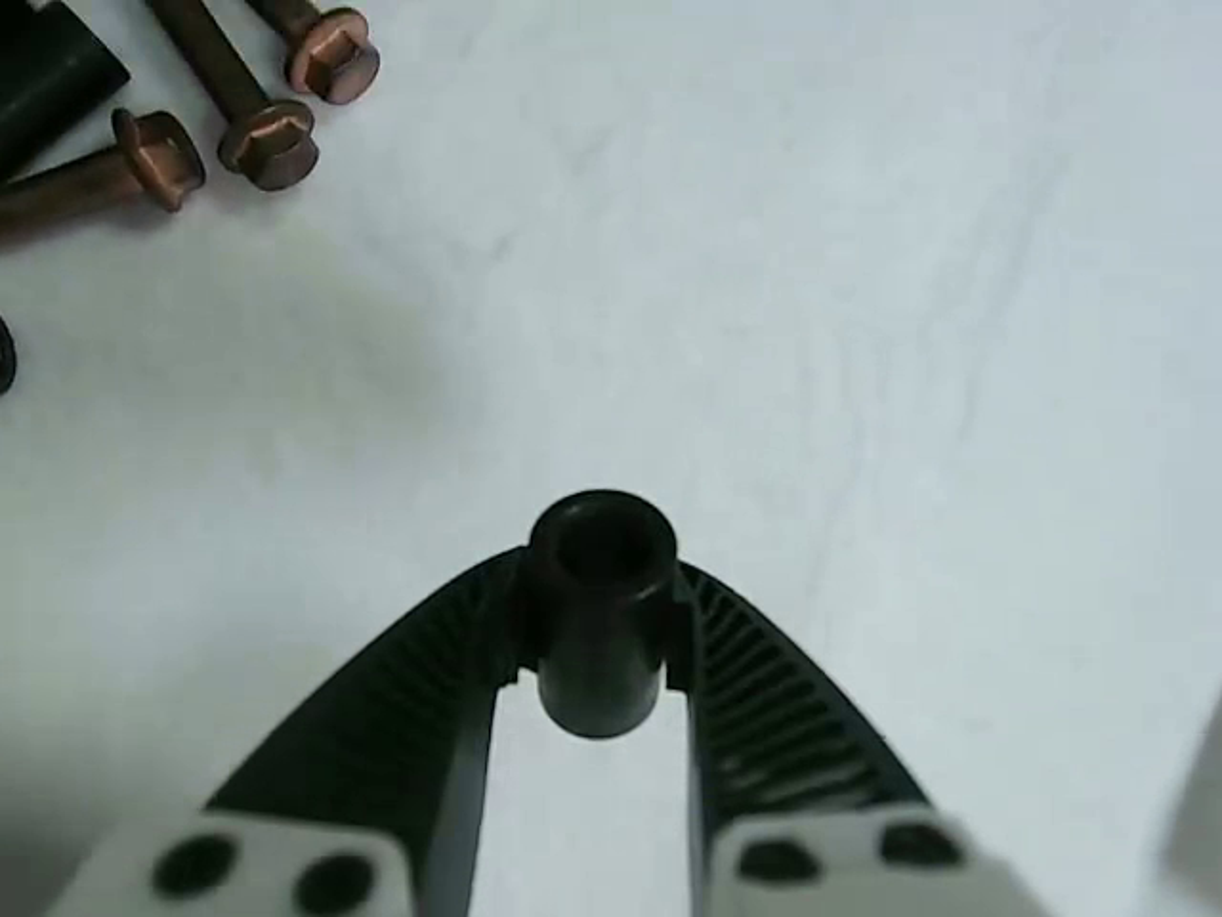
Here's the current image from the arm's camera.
Operator: What's the z-distance of the black sleeve from the camera?
[A] 11.9 cm
[B] 6.2 cm
Robot: [A] 11.9 cm
Operator: Any idea how wide the black sleeve is?
Robot: 2.0 cm
